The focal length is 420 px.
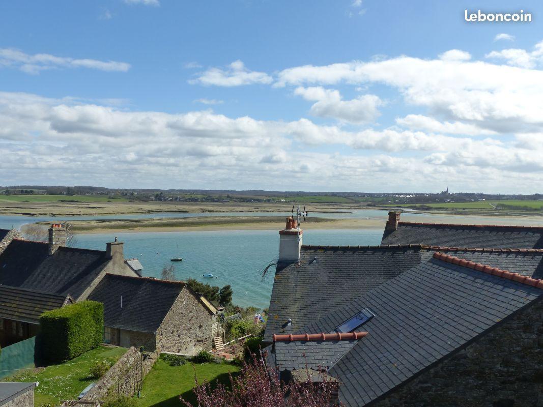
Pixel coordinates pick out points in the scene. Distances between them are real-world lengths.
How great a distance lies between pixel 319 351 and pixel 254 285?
104 feet

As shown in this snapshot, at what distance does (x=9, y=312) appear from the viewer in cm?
1816

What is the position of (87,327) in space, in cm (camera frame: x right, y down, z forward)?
(-741, 500, 1688)

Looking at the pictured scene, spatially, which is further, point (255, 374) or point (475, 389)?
point (255, 374)

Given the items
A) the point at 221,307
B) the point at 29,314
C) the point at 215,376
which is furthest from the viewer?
the point at 221,307

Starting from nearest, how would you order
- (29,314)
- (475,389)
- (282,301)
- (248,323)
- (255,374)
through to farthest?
(475,389) < (255,374) < (282,301) < (29,314) < (248,323)

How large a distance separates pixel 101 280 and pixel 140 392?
10.6 metres

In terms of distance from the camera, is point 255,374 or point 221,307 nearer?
point 255,374

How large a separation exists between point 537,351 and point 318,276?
762cm

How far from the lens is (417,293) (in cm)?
928

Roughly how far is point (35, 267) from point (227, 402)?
20.8 meters

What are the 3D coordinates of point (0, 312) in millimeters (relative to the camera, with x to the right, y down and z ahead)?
(-11805, 4760, 18297)

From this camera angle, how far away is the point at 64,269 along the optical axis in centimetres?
2391

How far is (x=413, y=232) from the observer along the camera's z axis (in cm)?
2103

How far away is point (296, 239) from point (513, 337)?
8.37m

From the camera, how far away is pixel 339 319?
10.4 metres

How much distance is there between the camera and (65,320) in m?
16.0

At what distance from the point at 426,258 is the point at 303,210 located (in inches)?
213

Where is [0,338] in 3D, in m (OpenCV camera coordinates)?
(-12.04, 6.01, 18.66)

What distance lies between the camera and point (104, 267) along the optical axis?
22.8m

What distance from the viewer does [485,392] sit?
20.2 feet

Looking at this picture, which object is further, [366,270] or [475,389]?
[366,270]

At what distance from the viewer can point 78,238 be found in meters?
64.8
